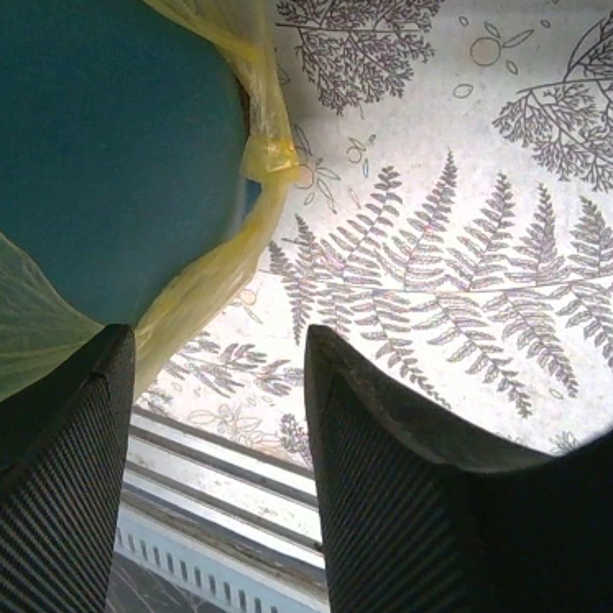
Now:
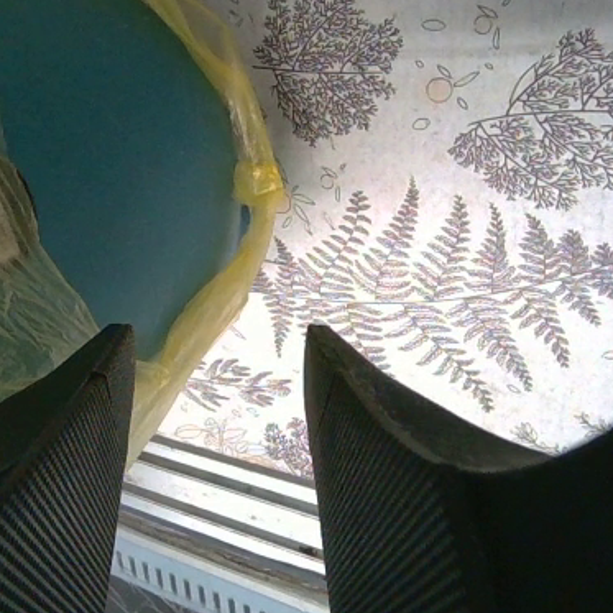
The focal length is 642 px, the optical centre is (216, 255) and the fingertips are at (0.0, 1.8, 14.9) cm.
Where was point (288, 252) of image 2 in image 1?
[309, 231]
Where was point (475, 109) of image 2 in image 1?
[527, 74]
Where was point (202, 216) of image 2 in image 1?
[204, 191]
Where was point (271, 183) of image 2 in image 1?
[287, 160]
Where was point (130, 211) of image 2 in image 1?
[112, 178]
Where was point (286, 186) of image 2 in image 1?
[310, 159]
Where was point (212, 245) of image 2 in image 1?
[213, 222]
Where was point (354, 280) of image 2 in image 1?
[380, 265]
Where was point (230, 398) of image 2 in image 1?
[245, 385]
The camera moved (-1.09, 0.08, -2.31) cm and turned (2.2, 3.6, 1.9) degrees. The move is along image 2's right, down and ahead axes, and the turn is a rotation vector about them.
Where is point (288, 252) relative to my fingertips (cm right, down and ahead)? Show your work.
In image 1: (309, 231)
Lens distortion: small
Corrected for the turn = (309, 231) rotated by (-2.2, -3.6, -1.9) degrees = (268, 253)
Disparity in x = 268 - 288 = -20 px
Pixels from centre = 268 - 216 = 52 px
Depth = (focal length * move right - pixels from centre * move ahead) / disparity = (642 * (-1.09) - 52 * (-2.31)) / (-20) = (-699.78 - (-120.12)) / (-20) = -579.66 / (-20) = 29.0 cm
Right of the camera = (x - centre x) * depth / focal length = (288 - 216) * 29.0 / 642 = 3.3 cm
Down from the camera = (y - centre y) * depth / focal length = (252 - 255) * 29.0 / 642 = -0.1 cm
From the fingertips = (right, down, depth) - fingertips = (3.3, -0.1, 29.0) - (0.0, 1.8, 14.9) = (3.3, -1.9, 14.1) cm
Between the fingers? no
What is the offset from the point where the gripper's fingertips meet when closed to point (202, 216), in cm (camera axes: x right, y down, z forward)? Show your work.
In image 1: (204, 191)
Lens distortion: small
Corrected for the turn = (204, 191) rotated by (-2.2, -3.6, -1.9) degrees = (162, 217)
Disparity in x = 162 - 202 = -40 px
Pixels from centre = 162 - 216 = -54 px
Depth = (focal length * move right - pixels from centre * move ahead) / disparity = (642 * (-1.09) - (-54) * (-2.31)) / (-40) = (-699.78 - 124.74) / (-40) = -824.52 / (-40) = 20.6 cm
Right of the camera = (x - centre x) * depth / focal length = (202 - 216) * 20.6 / 642 = -0.4 cm
Down from the camera = (y - centre y) * depth / focal length = (216 - 255) * 20.6 / 642 = -1.3 cm
From the fingertips = (right, down, depth) - fingertips = (-0.4, -1.3, 20.6) - (0.0, 1.8, 14.9) = (-0.4, -3.1, 5.7) cm
Between the fingers? no
